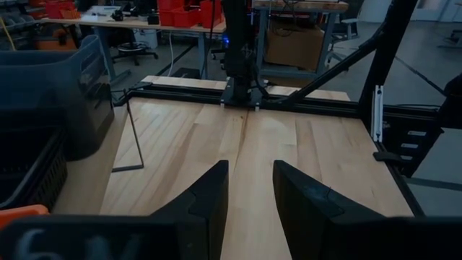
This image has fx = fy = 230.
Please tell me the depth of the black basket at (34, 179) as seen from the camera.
It's about 19.5cm away.
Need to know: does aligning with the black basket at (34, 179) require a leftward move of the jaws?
Yes.
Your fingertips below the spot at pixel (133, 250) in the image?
No.
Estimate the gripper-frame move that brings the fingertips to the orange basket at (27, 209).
Roughly 14.7cm to the left, 4.6cm down and 3.1cm forward.
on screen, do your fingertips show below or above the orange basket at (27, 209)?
In the picture, the fingertips are above the orange basket at (27, 209).
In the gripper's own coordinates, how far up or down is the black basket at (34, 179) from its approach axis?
Nudge it 4.8cm down.
